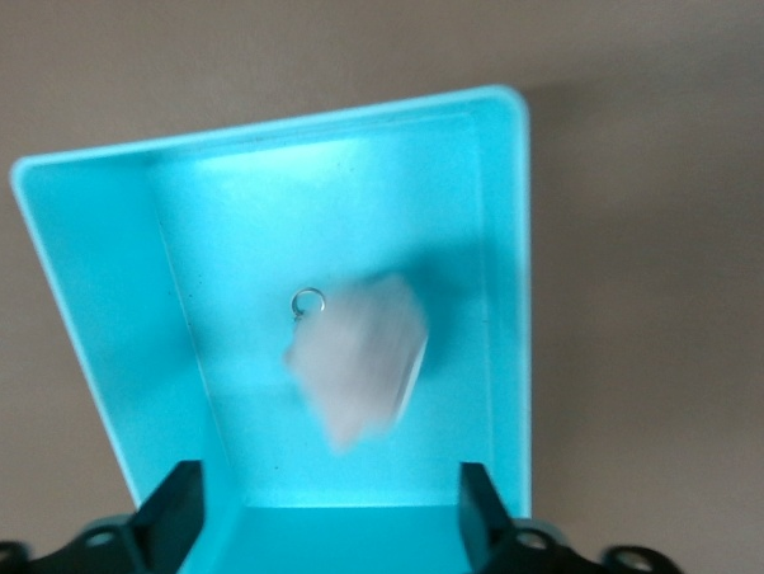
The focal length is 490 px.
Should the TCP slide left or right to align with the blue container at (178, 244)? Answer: left
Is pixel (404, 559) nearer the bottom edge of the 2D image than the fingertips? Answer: yes
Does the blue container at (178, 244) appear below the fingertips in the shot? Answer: no
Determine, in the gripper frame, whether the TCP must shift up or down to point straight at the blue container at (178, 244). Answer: up
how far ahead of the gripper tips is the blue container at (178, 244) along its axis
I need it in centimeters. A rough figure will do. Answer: about 19 cm
